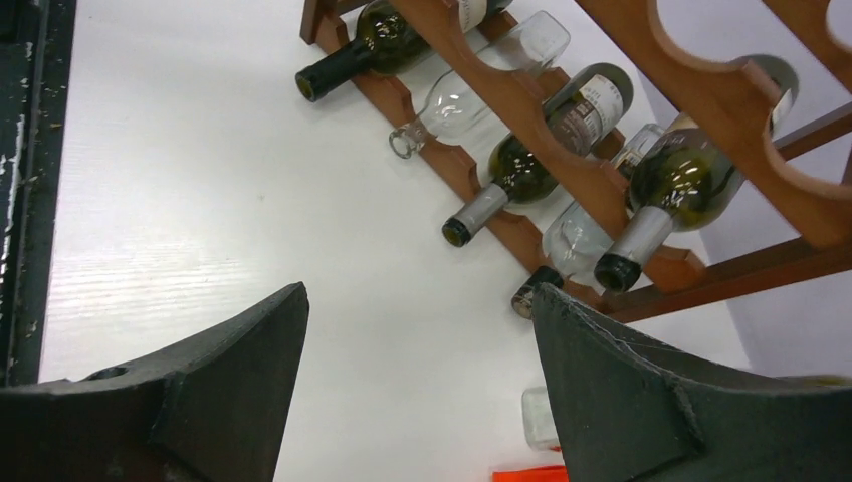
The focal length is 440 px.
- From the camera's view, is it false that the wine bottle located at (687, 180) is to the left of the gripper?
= yes
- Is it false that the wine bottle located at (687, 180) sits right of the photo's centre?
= no
